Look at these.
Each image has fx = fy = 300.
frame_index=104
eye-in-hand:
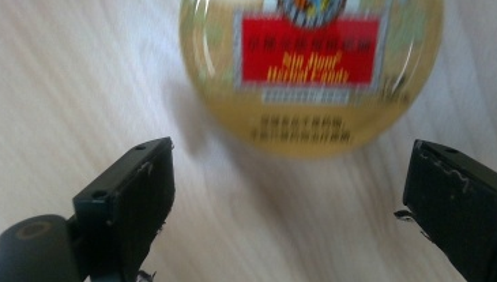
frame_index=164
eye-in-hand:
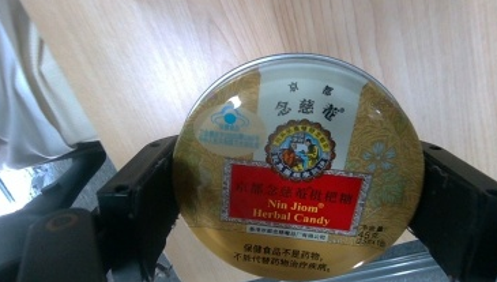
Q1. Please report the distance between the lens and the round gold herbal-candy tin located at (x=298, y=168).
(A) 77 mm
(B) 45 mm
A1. (A)

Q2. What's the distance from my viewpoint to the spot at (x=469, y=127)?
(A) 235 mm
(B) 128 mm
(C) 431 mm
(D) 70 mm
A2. (A)

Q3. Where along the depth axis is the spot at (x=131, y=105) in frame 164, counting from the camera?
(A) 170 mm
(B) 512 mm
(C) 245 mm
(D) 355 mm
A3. (C)

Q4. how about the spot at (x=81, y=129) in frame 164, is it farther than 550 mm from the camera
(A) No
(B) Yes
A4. (A)

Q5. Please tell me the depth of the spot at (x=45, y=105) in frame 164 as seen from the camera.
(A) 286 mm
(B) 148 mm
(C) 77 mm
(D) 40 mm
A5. (A)

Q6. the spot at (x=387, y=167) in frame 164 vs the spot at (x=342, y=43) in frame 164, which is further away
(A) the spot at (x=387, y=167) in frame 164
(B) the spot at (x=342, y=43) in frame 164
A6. (B)

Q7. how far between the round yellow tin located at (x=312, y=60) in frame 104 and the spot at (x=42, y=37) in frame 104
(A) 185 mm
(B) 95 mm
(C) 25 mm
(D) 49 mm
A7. (B)

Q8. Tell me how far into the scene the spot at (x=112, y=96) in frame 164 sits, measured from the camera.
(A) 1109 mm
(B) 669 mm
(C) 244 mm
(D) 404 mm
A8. (C)

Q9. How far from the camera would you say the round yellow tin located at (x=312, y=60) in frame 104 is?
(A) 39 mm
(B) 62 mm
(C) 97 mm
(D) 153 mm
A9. (C)

